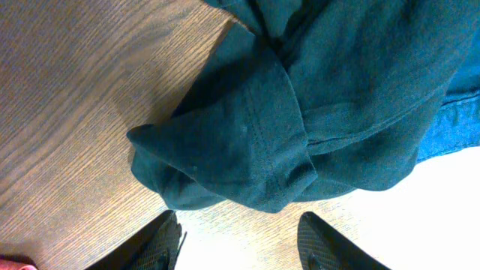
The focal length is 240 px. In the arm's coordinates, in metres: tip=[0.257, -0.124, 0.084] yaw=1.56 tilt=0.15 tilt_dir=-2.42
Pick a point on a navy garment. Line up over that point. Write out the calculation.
Navy garment: at (309, 111)
Spot straight below the gripper: (245, 178)
Offset right in the picture ≈ 0.032 m
Offset up in the picture ≈ 0.034 m
Picture right, in the arm's axes = (cos(yaw), sin(yaw)) = (cos(1.56), sin(1.56)) = (0.011, 1.000)
Picture up, in the arm's axes = (-sin(yaw), cos(yaw)) = (-1.000, 0.011)
Move = offset right × picture right + offset up × picture up = 0.032 × (0.011, 1.000) + 0.034 × (-1.000, 0.011) = (-0.034, 0.032) m
Goal = tip + move = (0.257, -0.124) + (-0.034, 0.032) = (0.223, -0.092) m
Length of the move = √((-0.034)² + 0.032²) = 0.047 m
Lined up before the move (within 0.02 m)? 0.047 ≥ 0.02, so no
